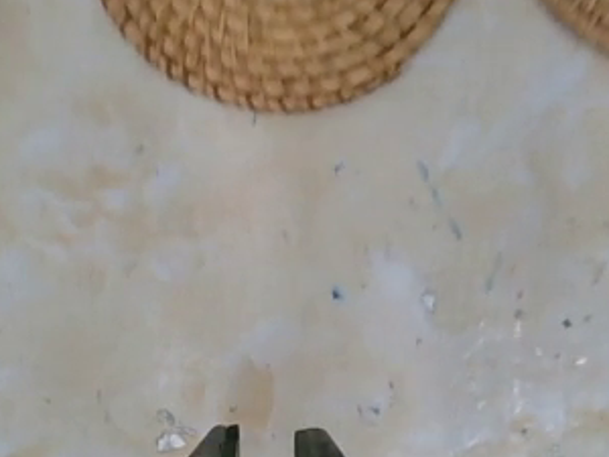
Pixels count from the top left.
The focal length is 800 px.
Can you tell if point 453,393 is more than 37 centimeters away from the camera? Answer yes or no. No
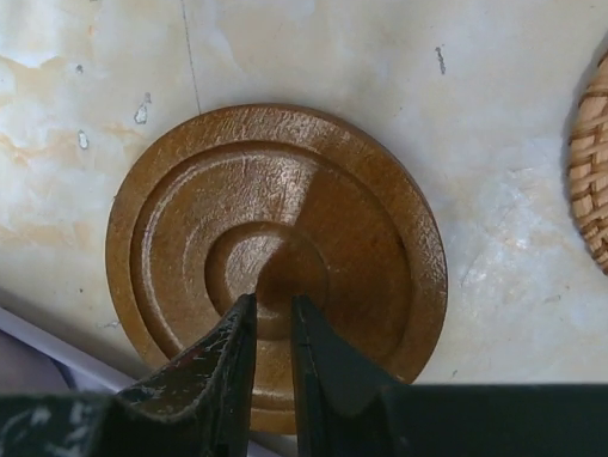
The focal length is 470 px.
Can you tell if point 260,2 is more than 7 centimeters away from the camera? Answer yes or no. Yes
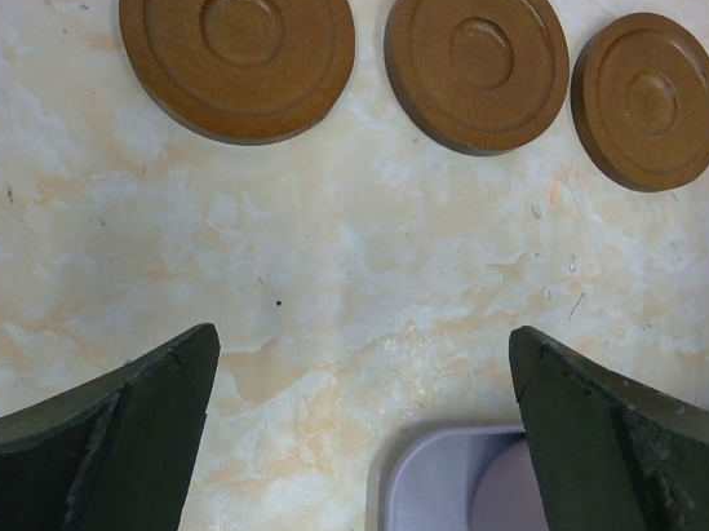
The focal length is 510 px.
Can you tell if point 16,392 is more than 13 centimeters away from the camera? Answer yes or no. Yes
